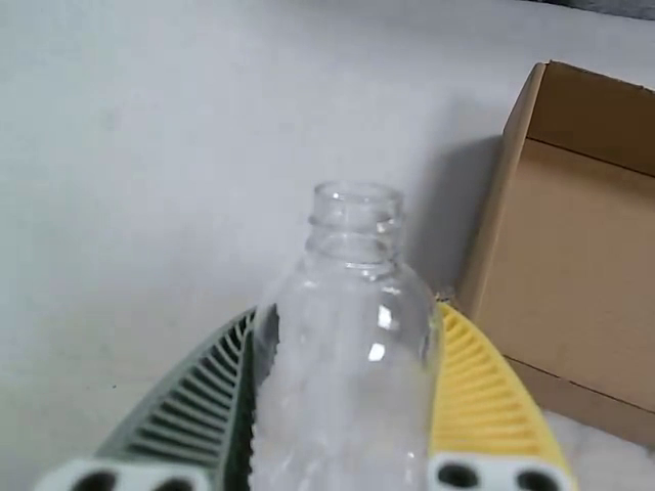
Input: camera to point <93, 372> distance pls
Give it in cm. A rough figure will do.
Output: 22 cm
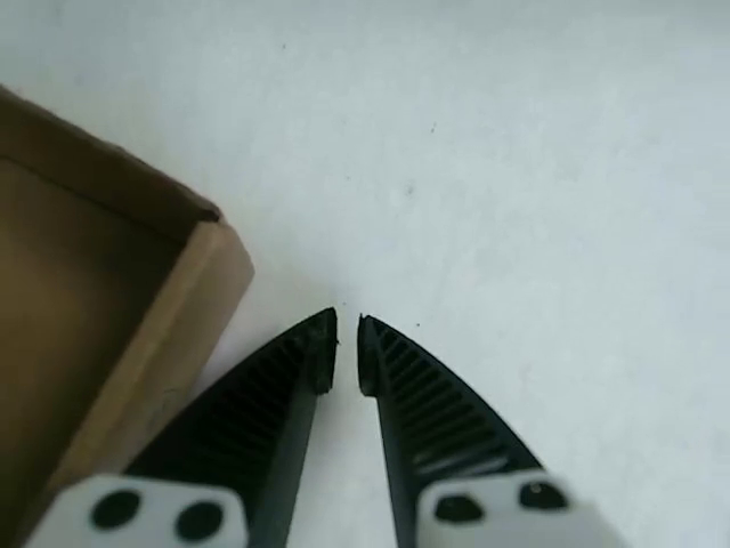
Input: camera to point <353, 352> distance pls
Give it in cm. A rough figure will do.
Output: 16 cm
